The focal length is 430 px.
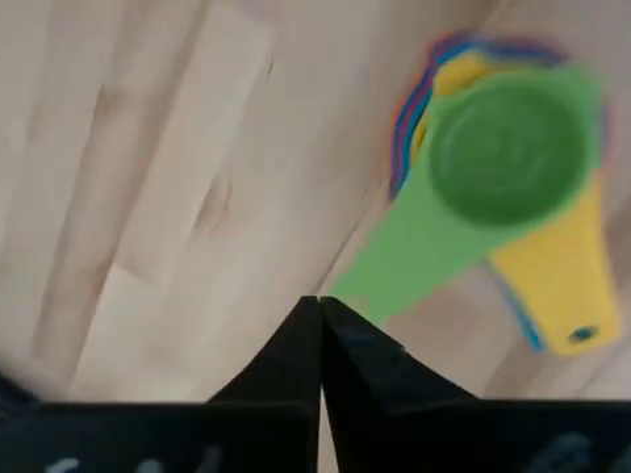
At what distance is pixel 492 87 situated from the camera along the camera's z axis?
16.3cm

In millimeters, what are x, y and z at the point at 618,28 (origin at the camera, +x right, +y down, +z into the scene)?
(139, -96, 207)

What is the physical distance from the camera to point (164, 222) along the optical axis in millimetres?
280

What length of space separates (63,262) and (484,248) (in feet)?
0.94

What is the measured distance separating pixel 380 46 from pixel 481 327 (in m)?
0.17

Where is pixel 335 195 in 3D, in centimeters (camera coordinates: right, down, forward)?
(1.1, -2.4, 25.4)

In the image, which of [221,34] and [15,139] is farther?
[15,139]

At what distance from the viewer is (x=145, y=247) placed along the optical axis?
28.8cm

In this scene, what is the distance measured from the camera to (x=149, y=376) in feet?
1.06

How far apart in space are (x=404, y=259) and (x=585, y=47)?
13.4 centimetres

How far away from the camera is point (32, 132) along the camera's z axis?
27.8 cm

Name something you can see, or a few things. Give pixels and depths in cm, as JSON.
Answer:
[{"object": "green cup", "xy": [502, 151], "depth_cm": 17.3}, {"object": "yellow cup", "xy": [561, 283], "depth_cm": 18.4}]

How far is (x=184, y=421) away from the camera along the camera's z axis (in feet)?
0.11

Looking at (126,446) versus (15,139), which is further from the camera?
(15,139)

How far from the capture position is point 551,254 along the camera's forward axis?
179 mm

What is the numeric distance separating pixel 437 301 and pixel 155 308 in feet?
0.64

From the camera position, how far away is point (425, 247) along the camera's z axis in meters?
0.19

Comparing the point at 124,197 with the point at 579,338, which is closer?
the point at 579,338
